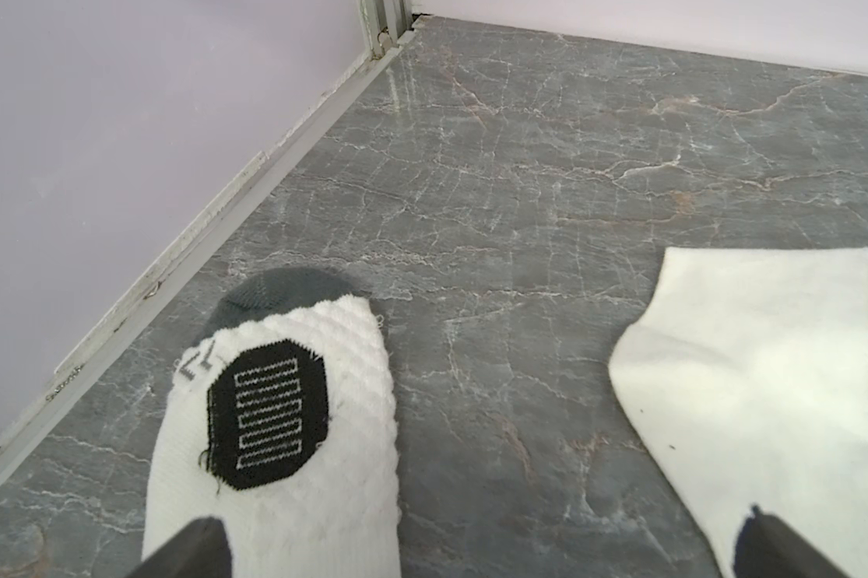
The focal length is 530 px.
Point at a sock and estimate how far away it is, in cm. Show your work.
Position in the image: (275, 450)
Endpoints: (147, 514), (397, 491)
Apparent size = √((397 − 147)² + (514 − 491)²) = 251 px
Actual size ≈ 8.6 cm
Depth = focal length × actual size / apparent size = 530 × 8.6 / 251 = 18.2 cm
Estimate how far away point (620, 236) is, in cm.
26.6
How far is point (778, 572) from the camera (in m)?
0.08
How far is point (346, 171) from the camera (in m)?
0.31
